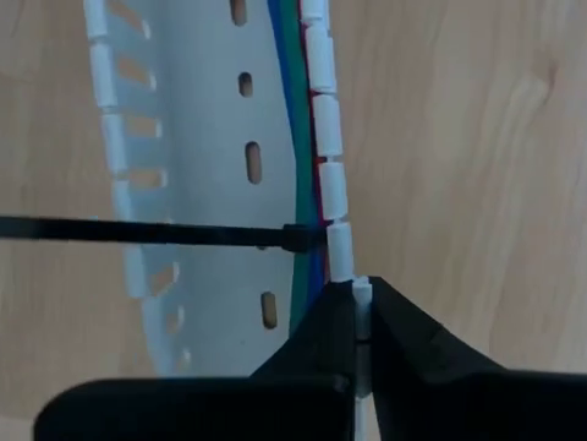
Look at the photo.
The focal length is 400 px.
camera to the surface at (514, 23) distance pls 5.6 inches
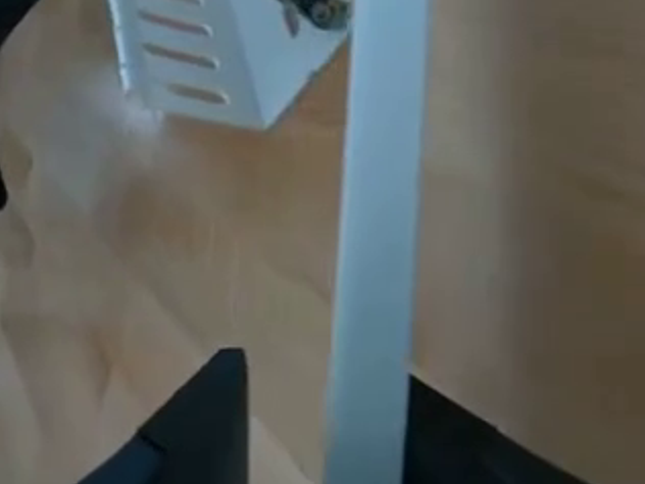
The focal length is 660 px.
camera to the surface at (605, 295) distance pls 4.4 inches
